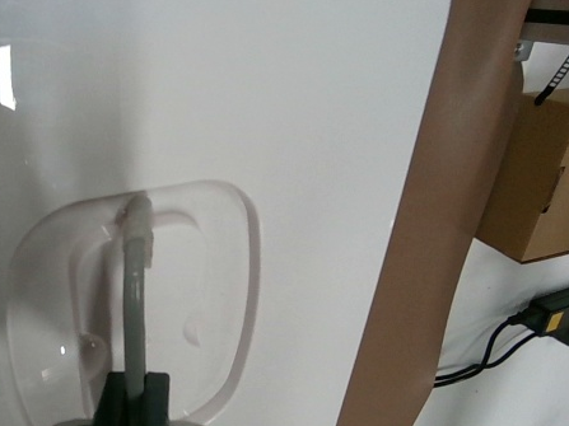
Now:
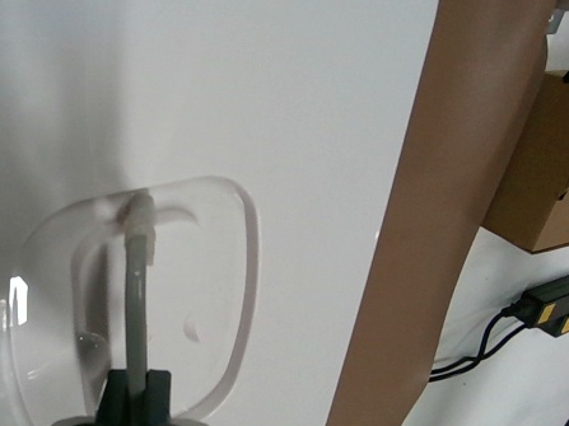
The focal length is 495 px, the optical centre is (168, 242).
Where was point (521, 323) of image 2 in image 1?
[531, 331]
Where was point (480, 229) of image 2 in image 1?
[474, 240]
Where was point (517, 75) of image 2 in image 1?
[492, 99]
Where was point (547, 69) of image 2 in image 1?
[524, 91]
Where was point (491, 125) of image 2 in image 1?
[472, 144]
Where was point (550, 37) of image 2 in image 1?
[524, 63]
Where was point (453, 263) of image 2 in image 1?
[449, 273]
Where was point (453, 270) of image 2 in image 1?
[450, 279]
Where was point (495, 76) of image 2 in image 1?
[470, 101]
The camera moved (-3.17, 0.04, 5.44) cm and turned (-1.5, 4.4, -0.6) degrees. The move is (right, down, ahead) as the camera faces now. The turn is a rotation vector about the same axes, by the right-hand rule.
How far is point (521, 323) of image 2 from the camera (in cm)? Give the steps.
In image 1: (531, 331)
Lens distortion: small
Without the rotation = (531, 331) rotated by (1.5, -4.4, 0.6) degrees = (473, 317)
Disparity in x = 473 - 521 = -48 px
Pixels from centre = 473 - 168 = 305 px
Depth = (focal length · move right - pixels from centre · move ahead) / disparity = (495 · (-3.17) - 305 · 5.44) / (-48) = (-1569.15 - 1659.2) / (-48) = -3228.35 / (-48) = 67.3 cm
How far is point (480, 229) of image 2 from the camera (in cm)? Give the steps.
In image 1: (474, 240)
Lens distortion: small
Without the rotation = (474, 240) rotated by (1.5, -4.4, 0.6) degrees = (424, 230)
Disparity in x = 424 - 480 = -56 px
Pixels from centre = 424 - 168 = 256 px
Depth = (focal length · move right - pixels from centre · move ahead) / disparity = (495 · (-3.17) - 256 · 5.44) / (-56) = (-1569.15 - 1392.64) / (-56) = -2961.79 / (-56) = 52.9 cm
